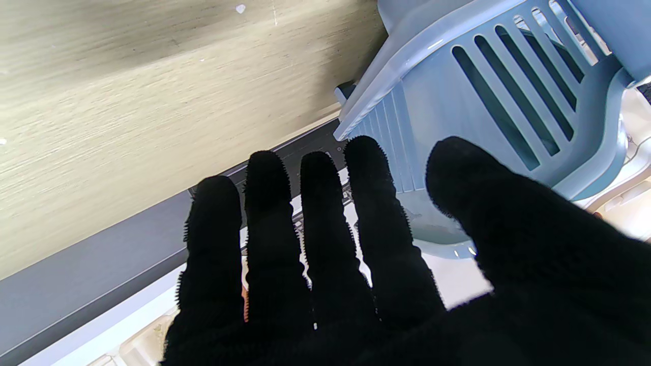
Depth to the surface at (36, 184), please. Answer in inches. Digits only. 8.5
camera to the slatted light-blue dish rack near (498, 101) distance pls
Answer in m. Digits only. 0.190
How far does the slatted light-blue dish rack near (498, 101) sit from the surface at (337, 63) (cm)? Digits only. 18.4
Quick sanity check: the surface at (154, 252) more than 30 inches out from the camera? No.
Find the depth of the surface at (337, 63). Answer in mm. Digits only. 317
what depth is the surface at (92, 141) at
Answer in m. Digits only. 0.203
